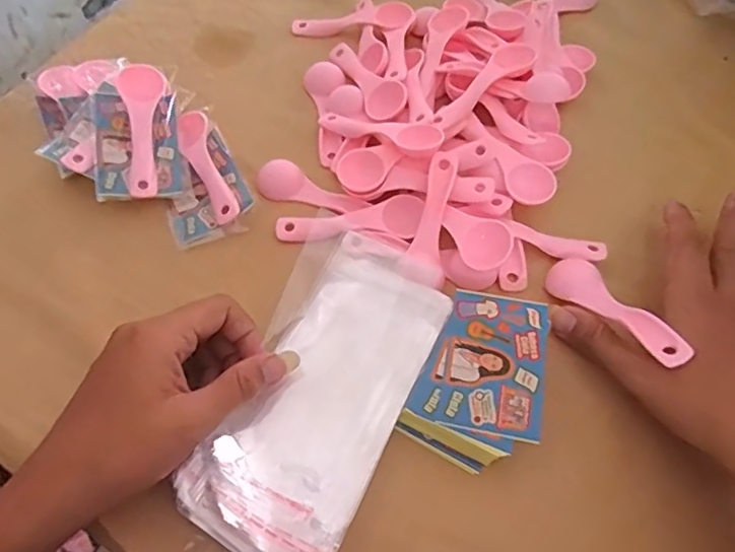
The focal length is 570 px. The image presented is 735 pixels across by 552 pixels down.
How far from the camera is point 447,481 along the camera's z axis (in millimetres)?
344

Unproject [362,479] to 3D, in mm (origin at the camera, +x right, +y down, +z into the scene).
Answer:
(-3, 114, 322)

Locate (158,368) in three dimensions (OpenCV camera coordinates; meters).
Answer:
(-0.110, 0.049, 0.304)

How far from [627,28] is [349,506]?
50.3cm

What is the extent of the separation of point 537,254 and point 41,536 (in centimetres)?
34.0

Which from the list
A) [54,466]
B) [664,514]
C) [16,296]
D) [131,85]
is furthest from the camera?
[131,85]

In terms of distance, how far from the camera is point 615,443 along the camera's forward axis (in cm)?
34.7

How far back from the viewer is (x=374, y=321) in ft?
1.210

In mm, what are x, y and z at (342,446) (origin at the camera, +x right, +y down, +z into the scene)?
(-14, 98, 329)

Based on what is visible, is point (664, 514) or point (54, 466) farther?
point (664, 514)

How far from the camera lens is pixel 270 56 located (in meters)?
0.536

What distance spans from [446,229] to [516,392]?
128mm

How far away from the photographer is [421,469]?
347 mm

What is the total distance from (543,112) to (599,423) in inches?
9.81

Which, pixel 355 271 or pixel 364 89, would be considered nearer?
pixel 355 271

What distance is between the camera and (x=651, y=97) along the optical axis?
0.506 m

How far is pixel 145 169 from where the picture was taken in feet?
1.432

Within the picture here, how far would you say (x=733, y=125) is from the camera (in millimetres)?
492

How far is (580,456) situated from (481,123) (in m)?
0.259

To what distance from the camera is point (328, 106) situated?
0.492 meters

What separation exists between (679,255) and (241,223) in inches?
11.89

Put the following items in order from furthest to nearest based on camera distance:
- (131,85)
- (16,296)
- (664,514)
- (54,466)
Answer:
(131,85) > (16,296) > (664,514) > (54,466)

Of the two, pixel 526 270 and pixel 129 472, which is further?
pixel 526 270
